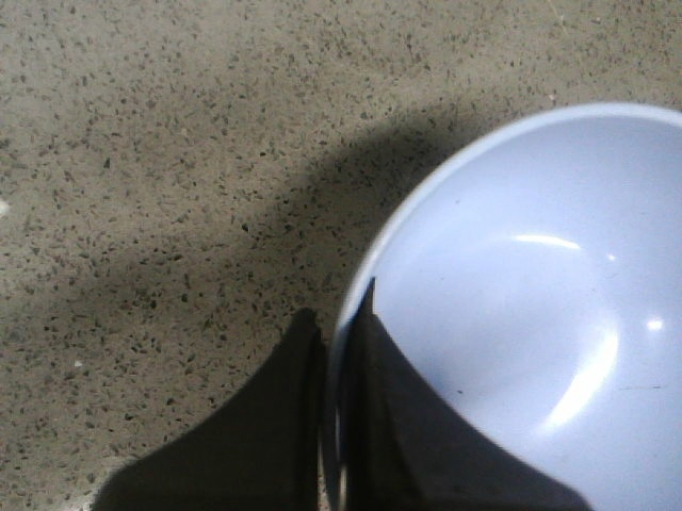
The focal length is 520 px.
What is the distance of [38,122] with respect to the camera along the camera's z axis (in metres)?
0.184

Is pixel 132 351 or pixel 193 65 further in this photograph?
pixel 193 65

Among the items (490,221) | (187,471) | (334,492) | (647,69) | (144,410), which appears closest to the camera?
(187,471)

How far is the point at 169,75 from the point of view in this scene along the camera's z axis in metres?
0.197

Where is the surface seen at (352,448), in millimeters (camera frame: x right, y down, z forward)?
(2, 40, 98)

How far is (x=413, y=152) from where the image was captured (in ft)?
0.712

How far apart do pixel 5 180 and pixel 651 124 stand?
0.651ft

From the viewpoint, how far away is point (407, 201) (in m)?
0.128

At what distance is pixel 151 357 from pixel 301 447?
0.126m

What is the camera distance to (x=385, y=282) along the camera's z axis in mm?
149

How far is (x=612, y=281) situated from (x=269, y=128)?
13.3 centimetres

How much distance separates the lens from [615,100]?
0.805ft

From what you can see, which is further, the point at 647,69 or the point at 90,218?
the point at 647,69

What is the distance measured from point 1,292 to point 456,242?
0.148 meters

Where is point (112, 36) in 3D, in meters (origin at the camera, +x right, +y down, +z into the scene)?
(-0.085, -0.072, 0.194)

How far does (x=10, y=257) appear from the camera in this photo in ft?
0.575

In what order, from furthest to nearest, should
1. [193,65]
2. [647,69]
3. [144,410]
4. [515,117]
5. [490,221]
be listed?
[647,69] > [515,117] > [193,65] > [144,410] > [490,221]

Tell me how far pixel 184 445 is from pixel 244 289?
12.6cm

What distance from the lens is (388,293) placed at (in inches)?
5.91

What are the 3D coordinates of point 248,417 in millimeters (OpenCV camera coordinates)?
(-13, 27, 75)

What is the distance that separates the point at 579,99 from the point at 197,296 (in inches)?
7.42

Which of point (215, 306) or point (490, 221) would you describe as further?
point (215, 306)

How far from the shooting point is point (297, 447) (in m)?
0.068
